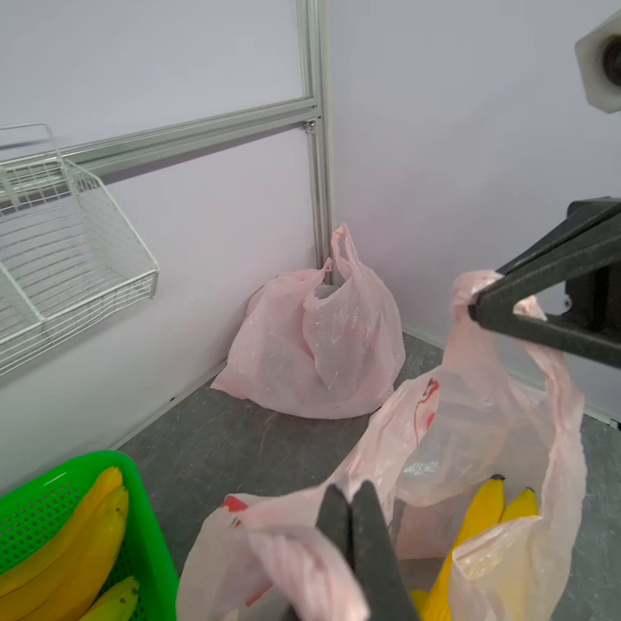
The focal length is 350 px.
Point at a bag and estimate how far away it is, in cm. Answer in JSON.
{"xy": [318, 352], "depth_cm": 60.0}
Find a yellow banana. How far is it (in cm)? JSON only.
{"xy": [38, 561], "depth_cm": 39.3}
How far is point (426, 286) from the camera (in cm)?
74.0
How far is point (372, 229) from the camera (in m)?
0.761
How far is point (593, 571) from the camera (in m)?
0.409
